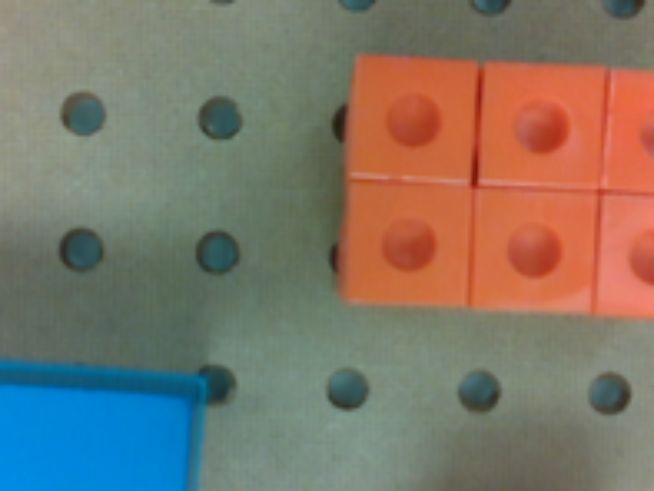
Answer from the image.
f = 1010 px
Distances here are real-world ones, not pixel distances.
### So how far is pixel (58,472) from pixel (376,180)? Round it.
about 3 in

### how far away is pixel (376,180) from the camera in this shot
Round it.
about 6 in

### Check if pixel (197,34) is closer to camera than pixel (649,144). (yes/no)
no

